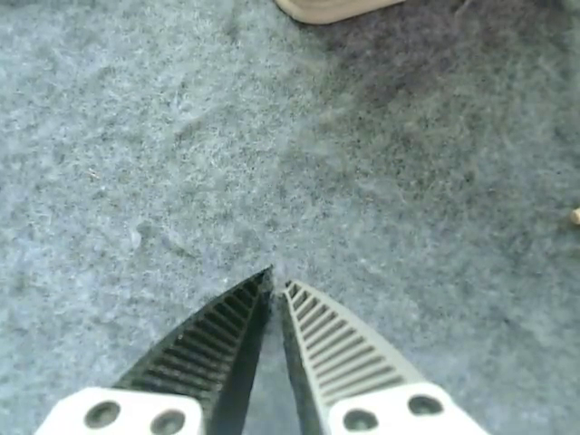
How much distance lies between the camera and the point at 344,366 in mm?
88

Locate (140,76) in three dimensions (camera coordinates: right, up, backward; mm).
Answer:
(-55, 52, -152)

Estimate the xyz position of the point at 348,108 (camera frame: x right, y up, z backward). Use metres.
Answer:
(0.020, 0.037, -0.139)

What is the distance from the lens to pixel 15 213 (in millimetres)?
154

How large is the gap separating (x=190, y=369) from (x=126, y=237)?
73 mm

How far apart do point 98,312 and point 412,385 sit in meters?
0.114

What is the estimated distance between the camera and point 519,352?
125mm

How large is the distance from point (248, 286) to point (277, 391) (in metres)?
0.039

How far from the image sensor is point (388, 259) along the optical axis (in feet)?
0.436

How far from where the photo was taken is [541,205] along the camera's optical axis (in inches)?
5.04

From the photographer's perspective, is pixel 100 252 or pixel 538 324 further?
pixel 100 252

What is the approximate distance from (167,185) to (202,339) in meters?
0.067

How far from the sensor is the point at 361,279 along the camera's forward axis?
134 mm

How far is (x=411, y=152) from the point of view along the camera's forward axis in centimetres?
13.5

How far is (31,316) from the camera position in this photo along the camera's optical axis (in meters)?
0.150

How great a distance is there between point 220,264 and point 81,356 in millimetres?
60

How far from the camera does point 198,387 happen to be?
0.273 feet

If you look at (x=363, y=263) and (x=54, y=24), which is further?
(x=54, y=24)

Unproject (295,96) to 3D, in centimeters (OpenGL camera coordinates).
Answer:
(0.2, 4.2, -14.2)

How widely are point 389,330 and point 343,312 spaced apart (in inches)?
1.30
